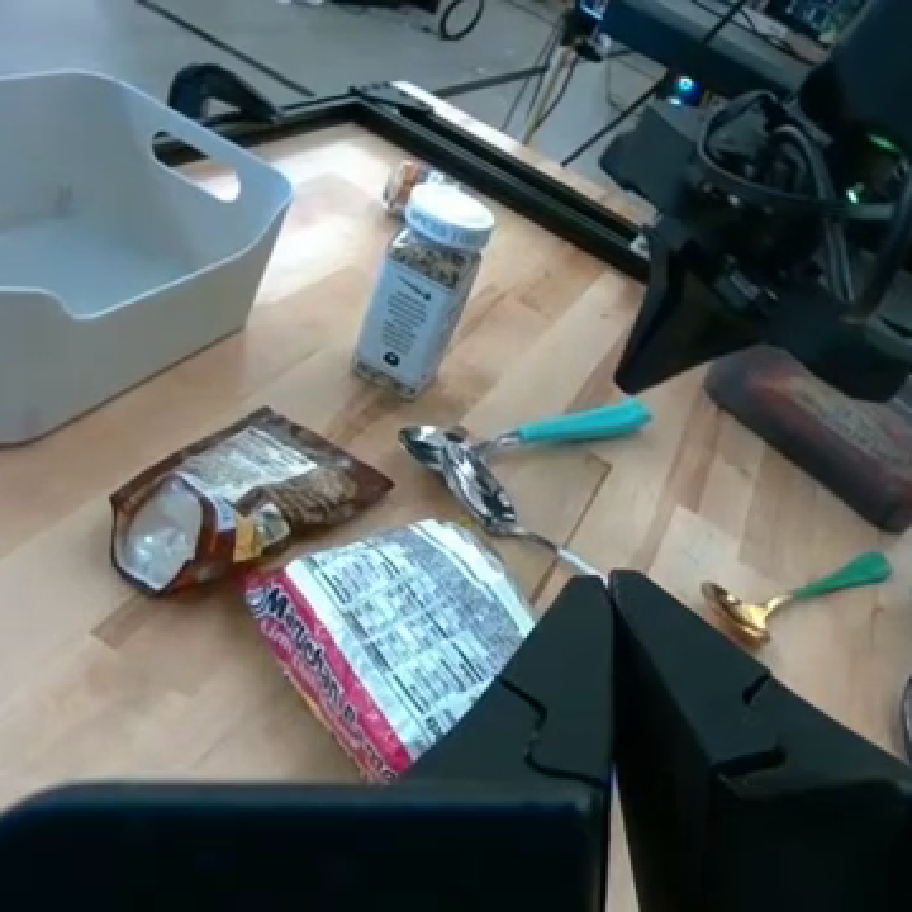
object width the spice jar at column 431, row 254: 45 mm
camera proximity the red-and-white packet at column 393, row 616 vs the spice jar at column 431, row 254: the red-and-white packet
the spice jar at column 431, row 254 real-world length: 113 mm
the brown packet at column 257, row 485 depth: 349 mm
